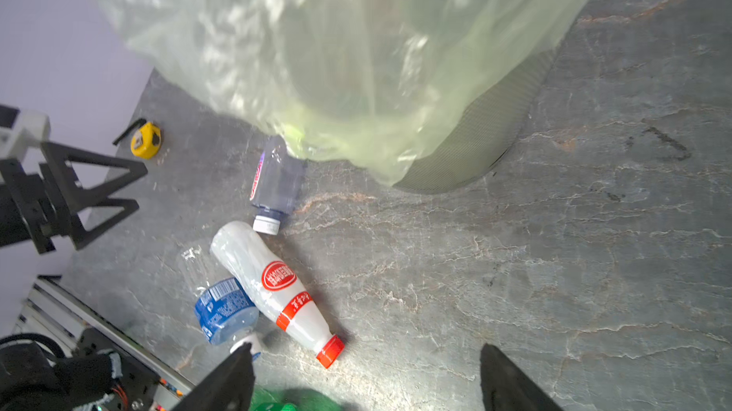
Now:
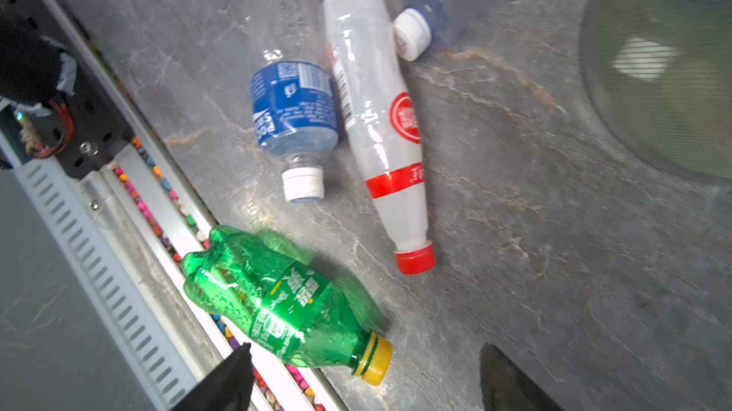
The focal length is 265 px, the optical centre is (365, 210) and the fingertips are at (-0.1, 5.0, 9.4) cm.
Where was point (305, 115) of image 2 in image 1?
[222, 315]
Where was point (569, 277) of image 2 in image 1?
[435, 297]
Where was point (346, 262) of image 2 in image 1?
[301, 381]
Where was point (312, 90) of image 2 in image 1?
[222, 298]
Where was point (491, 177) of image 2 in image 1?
[356, 264]
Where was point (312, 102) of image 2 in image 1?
[224, 304]
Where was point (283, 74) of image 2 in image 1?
[204, 301]
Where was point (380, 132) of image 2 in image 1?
[265, 294]
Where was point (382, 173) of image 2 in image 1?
[279, 314]
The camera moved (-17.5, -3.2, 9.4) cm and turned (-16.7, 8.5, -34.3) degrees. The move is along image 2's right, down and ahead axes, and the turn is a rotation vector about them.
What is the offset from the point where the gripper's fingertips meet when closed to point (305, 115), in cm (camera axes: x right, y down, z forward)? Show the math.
Match in image 1: (222, 315)
Lens distortion: small
Corrected for the turn = (222, 315) rotated by (16.7, -8.5, 34.3) degrees = (157, 127)
Shift in x = 157 - 305 = -148 px
Pixels from centre = 157 - 365 = -208 px
Depth = (focal length × move right - pixels from centre × move ahead) / shift = (265 × (-17.5) - (-208) × 9.4) / (-148) = (-4637.5 - (-1955.2)) / (-148) = -2682.3 / (-148) = 18.1 cm
Right of the camera ≈ -4.1 cm
Down from the camera ≈ -6.1 cm
From the fingertips = (right, down, depth) - fingertips = (-4.1, -6.1, 18.1) - (-0.1, 5.0, 9.4) = (-4.0, -11.1, 8.7) cm
Between the fingers? no
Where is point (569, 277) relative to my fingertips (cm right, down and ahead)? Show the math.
Match in image 1: (435, 297)
Lens distortion: small
Corrected for the turn = (435, 297) rotated by (16.7, -8.5, 34.3) degrees = (359, 231)
Shift in x = 359 - 569 = -210 px
Pixels from centre = 359 - 365 = -6 px
Depth = (focal length × move right - pixels from centre × move ahead) / shift = (265 × (-17.5) - (-6) × 9.4) / (-210) = (-4637.5 - (-56.4)) / (-210) = -4581.1 / (-210) = 21.8 cm
Right of the camera ≈ 16.8 cm
Down from the camera ≈ 5.2 cm
From the fingertips = (right, down, depth) - fingertips = (16.8, 5.2, 21.8) - (-0.1, 5.0, 9.4) = (16.9, 0.2, 12.4) cm
Between the fingers? no
